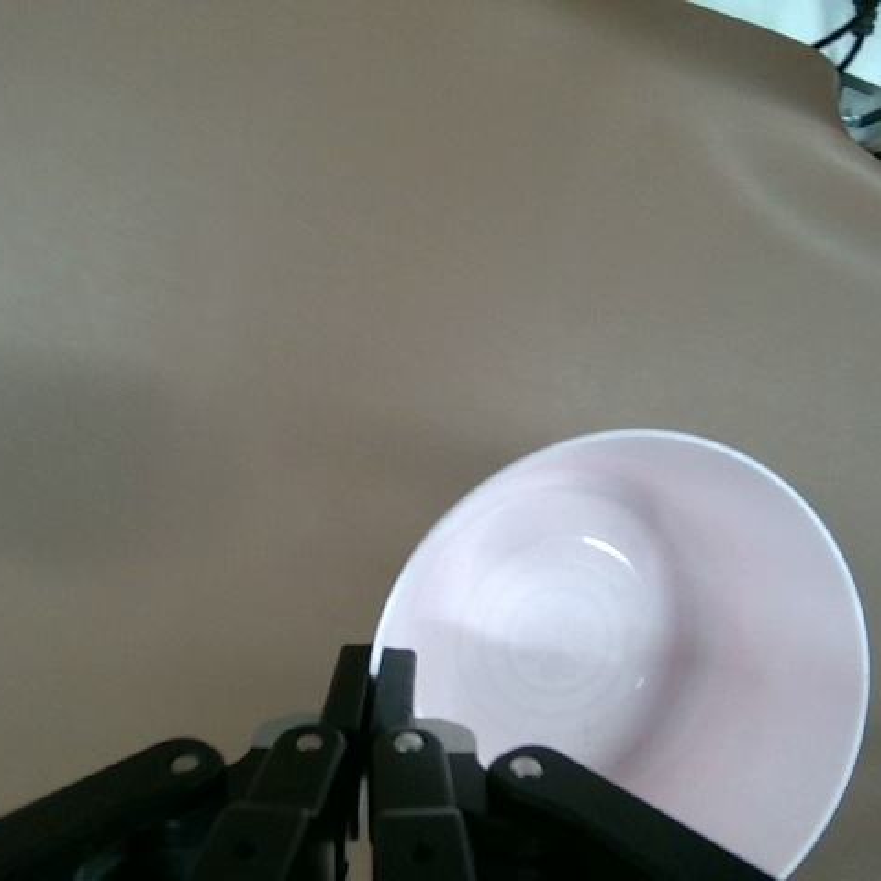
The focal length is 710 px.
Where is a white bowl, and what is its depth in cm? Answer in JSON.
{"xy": [632, 604], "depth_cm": 18.9}
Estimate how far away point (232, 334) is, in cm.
44.2
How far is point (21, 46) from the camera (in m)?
0.399
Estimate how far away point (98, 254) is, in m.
0.420
